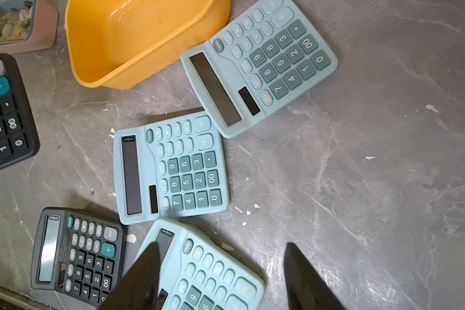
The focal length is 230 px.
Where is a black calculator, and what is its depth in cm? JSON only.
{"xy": [79, 245], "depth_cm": 34.9}
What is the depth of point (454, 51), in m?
0.213
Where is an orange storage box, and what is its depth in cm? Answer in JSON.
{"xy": [148, 5], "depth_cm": 36.8}
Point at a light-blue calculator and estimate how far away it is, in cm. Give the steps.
Position in the image: (268, 57)
Edge pixels: (201, 102), (312, 24)
Size in pixels = √((312 − 201)² + (102 − 24)²) = 136 px
Real size ≈ 15.3 cm
Depth = focal length × real size / size in pixels = 230 × 15.3 / 136 = 25.9 cm
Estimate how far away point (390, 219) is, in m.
0.220
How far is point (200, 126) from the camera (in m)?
0.295
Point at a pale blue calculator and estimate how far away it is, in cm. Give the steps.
Position in the image: (170, 177)
Edge pixels: (114, 174), (224, 159)
Size in pixels = √((224 − 114)² + (174 − 159)²) = 111 px
Real size ≈ 15.0 cm
Depth = focal length × real size / size in pixels = 230 × 15.0 / 111 = 31.1 cm
